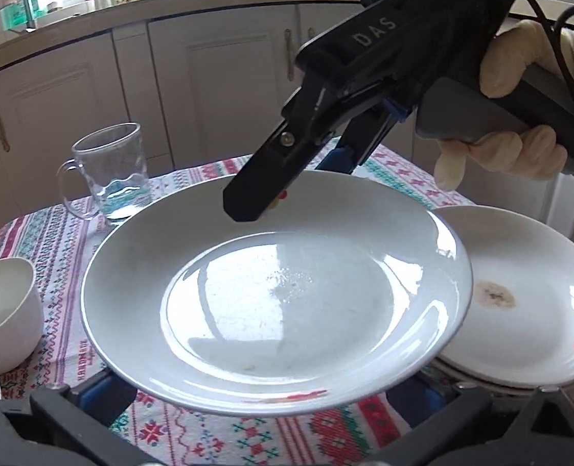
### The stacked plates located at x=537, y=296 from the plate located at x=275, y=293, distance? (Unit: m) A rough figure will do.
Roughly 0.21 m in a straight line.

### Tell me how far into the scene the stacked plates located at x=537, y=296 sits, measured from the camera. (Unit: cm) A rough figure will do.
24 cm.

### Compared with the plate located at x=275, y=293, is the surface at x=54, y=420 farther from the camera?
no

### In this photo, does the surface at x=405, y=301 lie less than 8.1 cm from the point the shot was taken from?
no

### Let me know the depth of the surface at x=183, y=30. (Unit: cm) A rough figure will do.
The camera is 82 cm from the surface at x=183, y=30.

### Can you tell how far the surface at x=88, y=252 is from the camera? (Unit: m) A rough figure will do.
0.36 m or so.

